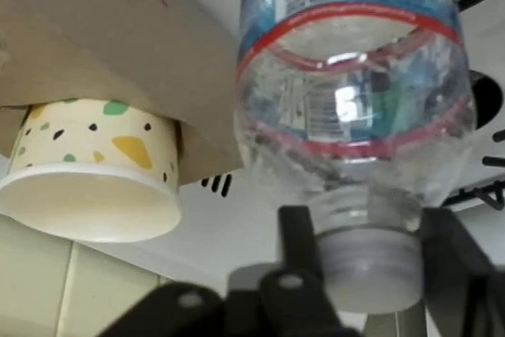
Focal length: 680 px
Input: I'm about to grab the coffee cup at pixel (99,142). How wide is it (centimeters)?
Output: 7.8 cm.
Input: what depth is the coffee cup at pixel (99,142) at
Report lengths in centimeters.
Output: 30.3 cm.
Input: How much distance separates the camera from the cardboard box at pixel (28,21) (centimeters)?
Output: 26.7 cm.
